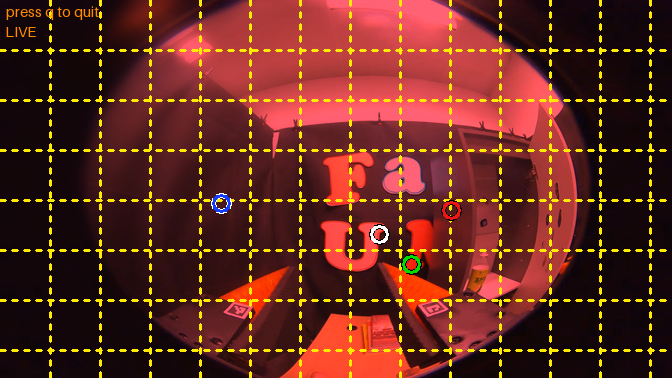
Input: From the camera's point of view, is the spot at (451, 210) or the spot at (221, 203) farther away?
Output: The spot at (221, 203)
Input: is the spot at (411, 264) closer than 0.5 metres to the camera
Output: No
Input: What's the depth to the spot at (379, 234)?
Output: 0.825 metres
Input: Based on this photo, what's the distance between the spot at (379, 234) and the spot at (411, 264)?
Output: 0.258 metres
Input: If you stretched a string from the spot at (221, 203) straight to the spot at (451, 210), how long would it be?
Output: 0.864 metres
